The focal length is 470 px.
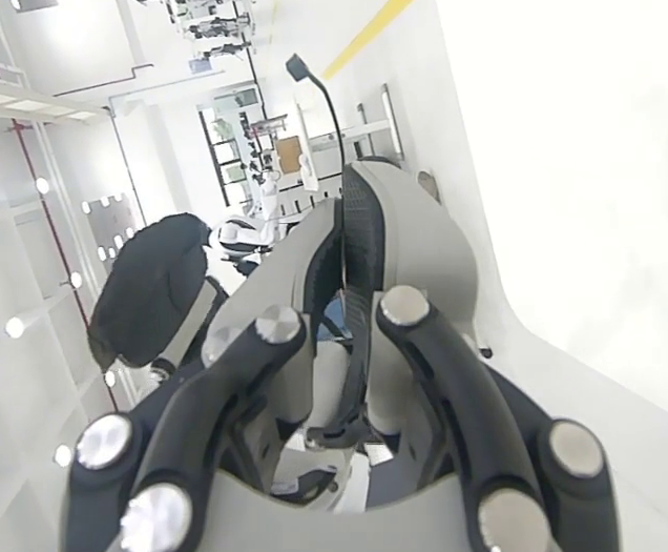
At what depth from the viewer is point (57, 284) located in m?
6.272

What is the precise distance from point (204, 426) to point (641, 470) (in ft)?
6.444

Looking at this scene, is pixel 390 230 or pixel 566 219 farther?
pixel 566 219

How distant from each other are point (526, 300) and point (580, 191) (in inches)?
6.98

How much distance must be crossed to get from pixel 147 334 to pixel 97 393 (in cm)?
745.8

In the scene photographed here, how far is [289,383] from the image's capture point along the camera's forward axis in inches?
3.59

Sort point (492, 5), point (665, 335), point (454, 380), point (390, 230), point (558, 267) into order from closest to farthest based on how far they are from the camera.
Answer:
1. point (454, 380)
2. point (390, 230)
3. point (665, 335)
4. point (492, 5)
5. point (558, 267)

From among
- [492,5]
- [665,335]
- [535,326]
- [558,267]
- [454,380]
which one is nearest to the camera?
[454,380]

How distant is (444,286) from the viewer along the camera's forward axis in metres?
0.101

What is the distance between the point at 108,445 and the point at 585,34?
36.3 centimetres

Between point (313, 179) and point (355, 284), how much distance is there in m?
2.859

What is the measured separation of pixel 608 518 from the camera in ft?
0.227

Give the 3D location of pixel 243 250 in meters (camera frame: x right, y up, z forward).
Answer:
(-0.568, 0.192, 2.979)

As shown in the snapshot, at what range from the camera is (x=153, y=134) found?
21.019 ft

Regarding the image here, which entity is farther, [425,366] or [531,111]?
[531,111]

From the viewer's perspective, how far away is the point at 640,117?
0.284 m

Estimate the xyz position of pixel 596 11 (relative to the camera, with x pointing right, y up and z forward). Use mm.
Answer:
(175, 177, 282)

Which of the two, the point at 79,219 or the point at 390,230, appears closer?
the point at 390,230

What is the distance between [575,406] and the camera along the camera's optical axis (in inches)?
75.14

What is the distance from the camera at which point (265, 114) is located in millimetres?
6218

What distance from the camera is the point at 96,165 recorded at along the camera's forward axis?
6506 millimetres

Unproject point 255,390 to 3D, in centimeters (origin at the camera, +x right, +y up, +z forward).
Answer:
(-1.3, -1.8, 8.5)

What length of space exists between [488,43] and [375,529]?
45.4 centimetres
